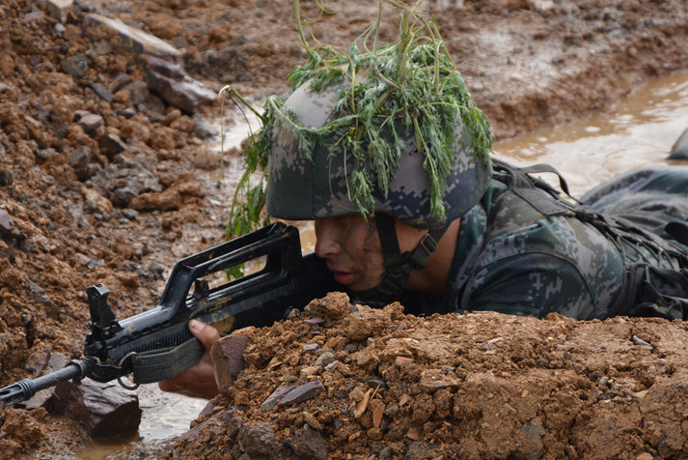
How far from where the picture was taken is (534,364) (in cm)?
244

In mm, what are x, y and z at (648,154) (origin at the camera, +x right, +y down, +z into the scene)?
(2608, -647, 7340)

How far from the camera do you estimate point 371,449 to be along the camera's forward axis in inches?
95.8

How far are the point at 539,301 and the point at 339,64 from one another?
1.24 metres

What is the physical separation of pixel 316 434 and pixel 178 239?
11.1ft

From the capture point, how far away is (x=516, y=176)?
3.89 meters

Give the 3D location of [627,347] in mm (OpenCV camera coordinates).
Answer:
(837, 346, 2520)

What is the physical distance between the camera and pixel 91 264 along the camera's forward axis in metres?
5.00

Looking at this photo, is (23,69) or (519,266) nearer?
(519,266)

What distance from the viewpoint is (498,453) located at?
2.24 m

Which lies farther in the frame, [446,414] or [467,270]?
[467,270]

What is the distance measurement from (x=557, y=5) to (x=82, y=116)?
18.6 ft

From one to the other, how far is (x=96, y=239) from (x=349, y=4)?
16.7ft

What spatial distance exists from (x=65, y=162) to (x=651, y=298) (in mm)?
3901

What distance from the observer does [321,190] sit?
3.28 m

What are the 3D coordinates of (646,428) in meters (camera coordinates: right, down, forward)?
(0.78, 0.51, 2.20)

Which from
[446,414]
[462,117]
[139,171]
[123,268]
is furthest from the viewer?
[139,171]

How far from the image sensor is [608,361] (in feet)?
7.98

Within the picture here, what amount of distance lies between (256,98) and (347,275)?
14.8 feet

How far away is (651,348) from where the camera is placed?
252 cm

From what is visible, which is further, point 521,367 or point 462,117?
point 462,117

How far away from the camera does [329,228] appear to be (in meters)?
3.45

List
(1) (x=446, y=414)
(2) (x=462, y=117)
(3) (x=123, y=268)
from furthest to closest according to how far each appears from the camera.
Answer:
1. (3) (x=123, y=268)
2. (2) (x=462, y=117)
3. (1) (x=446, y=414)
